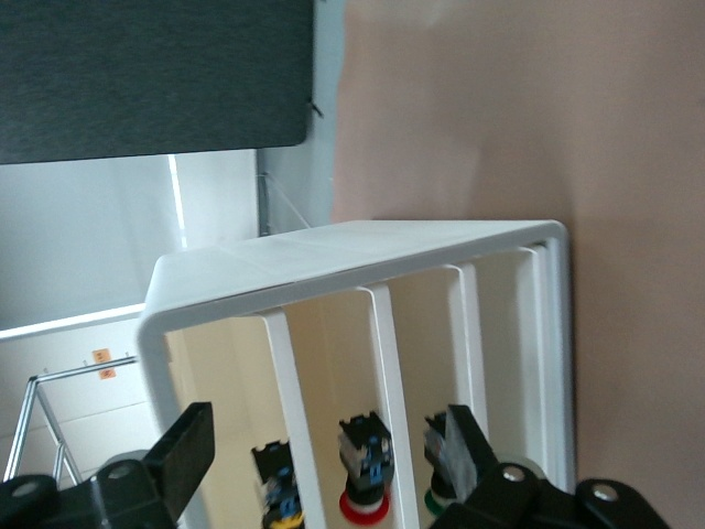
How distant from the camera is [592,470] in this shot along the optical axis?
1.095 feet

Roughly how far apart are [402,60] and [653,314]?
1.191ft

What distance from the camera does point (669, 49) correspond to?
0.239 meters

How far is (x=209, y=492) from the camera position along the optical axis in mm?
293

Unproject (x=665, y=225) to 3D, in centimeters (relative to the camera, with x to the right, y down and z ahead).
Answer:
(18.7, -2.6, 25.5)

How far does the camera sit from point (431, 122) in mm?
451

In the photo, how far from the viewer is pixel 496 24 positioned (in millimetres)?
348

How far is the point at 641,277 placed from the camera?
273mm

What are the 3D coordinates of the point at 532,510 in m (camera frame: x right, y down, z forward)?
(0.041, 0.056, 0.098)

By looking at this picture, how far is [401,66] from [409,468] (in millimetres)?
414

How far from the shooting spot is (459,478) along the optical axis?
0.425 ft

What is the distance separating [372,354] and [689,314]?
0.637 feet

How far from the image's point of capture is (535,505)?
0.099 m

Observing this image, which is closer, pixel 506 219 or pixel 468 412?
pixel 468 412

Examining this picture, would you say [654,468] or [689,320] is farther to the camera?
[654,468]

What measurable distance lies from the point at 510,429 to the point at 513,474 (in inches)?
11.94

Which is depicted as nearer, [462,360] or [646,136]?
[646,136]
